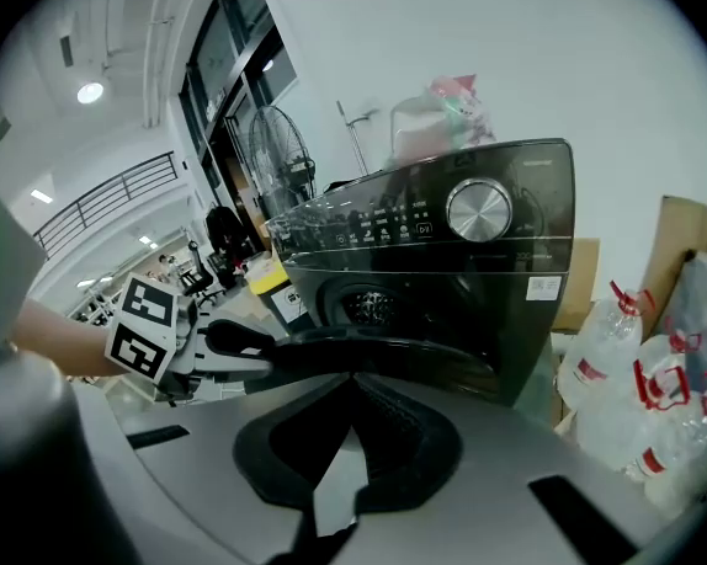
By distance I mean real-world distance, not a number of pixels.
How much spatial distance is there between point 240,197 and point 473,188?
11.442 ft

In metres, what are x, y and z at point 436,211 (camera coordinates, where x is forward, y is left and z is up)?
(0.189, -0.093, 0.080)

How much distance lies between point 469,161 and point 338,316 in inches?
17.86

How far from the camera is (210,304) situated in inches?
109.19

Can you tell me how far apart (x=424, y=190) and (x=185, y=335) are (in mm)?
314

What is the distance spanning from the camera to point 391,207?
21.9cm

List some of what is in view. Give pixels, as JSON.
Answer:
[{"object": "white sticker", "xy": [540, 288]}]

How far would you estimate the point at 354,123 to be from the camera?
0.810 metres

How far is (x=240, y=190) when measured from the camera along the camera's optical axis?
8.381 feet

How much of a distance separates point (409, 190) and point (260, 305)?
7.213 ft

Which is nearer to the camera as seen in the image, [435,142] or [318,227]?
[435,142]

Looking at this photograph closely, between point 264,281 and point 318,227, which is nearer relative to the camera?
point 318,227

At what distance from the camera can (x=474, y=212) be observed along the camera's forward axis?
15.5 centimetres

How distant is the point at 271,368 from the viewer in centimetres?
21.5

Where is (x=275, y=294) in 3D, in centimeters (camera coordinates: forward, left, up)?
(102.3, 45.1, -7.1)

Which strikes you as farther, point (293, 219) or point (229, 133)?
point (229, 133)

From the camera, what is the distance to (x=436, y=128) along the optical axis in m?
0.163

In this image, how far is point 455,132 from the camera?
0.516ft
